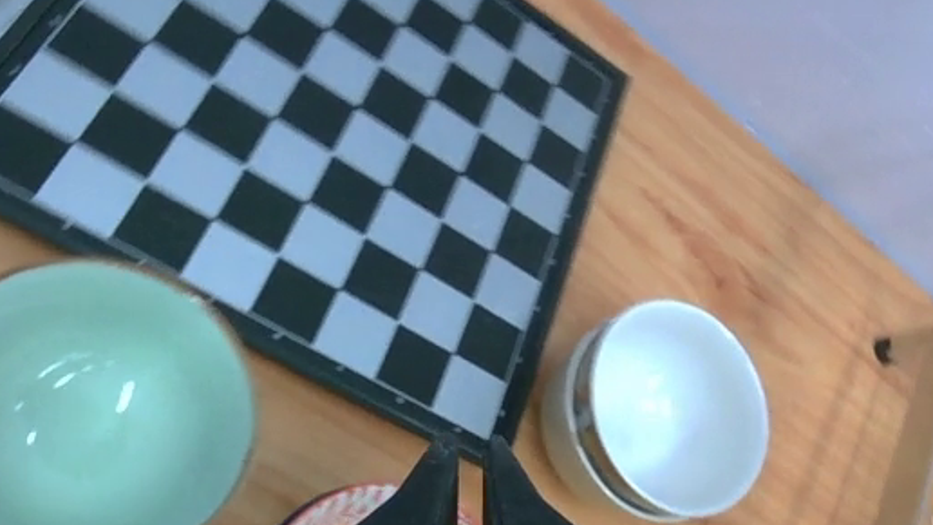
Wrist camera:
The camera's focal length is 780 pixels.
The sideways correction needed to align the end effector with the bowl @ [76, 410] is 159 millimeters to the left.
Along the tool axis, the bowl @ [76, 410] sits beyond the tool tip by 98 millimeters.
